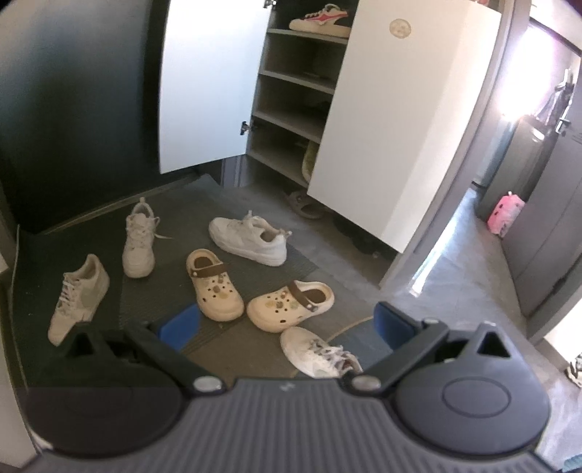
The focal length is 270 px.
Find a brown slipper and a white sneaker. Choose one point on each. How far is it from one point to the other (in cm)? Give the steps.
Brown slipper: at (303, 205), depth ≈ 115.6 cm
White sneaker: at (249, 238), depth ≈ 85.3 cm
Gap in the image plane ≈ 23.9 cm
Depth gap = 115.6 - 85.3 = 30.3 cm
Distance = √(gap in the image plane² + depth gap²) = √(23.9² + 30.3²) = 38.6 cm
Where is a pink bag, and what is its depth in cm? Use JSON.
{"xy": [505, 215], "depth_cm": 143.6}
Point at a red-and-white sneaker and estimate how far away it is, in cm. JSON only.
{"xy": [320, 20], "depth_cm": 64.5}
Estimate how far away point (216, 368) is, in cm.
59.1
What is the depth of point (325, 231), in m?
1.11
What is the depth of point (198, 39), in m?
0.65
